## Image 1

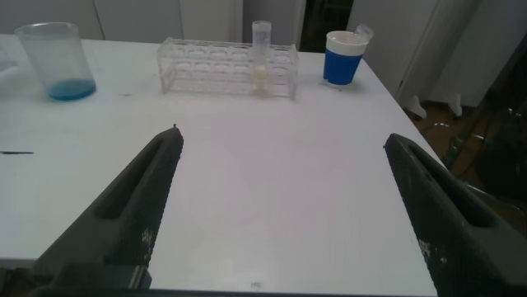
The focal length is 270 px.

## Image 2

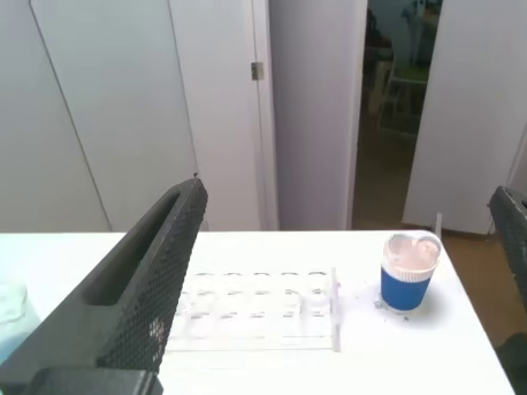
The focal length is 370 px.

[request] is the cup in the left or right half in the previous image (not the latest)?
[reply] left
